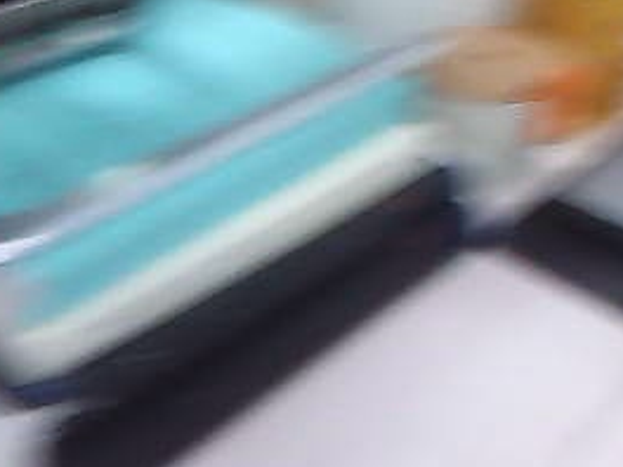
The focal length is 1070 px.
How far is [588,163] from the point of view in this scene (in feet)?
2.208

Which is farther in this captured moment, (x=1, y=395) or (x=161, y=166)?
(x=161, y=166)

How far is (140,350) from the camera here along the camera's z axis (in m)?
0.469

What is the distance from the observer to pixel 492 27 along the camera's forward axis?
703mm

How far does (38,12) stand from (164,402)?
0.806ft

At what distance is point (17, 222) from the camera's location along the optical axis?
1.462 ft

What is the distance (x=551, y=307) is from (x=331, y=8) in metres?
0.309

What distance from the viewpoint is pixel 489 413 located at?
0.513 metres

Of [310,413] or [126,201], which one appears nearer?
[126,201]

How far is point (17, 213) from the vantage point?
0.452 meters

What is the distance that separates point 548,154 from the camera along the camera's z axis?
717 millimetres

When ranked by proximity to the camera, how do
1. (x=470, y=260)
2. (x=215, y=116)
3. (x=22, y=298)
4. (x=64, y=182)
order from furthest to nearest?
(x=470, y=260) > (x=215, y=116) > (x=64, y=182) > (x=22, y=298)

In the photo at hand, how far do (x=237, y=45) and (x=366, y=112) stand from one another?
9.0 centimetres

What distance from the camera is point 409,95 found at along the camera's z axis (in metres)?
0.595

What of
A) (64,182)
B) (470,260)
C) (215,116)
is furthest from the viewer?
(470,260)

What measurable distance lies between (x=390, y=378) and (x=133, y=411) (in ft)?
0.437

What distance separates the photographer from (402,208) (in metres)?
0.575

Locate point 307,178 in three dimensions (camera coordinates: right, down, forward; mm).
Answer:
(-2, -28, 544)

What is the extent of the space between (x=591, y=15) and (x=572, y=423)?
30.1 centimetres

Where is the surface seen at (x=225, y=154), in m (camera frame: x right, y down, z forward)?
(-0.040, -0.037, 0.503)

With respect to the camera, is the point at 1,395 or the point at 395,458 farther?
the point at 395,458

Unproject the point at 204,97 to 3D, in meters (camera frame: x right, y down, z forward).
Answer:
(-0.055, -0.070, 0.552)

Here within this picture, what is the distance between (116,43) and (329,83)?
0.123 m
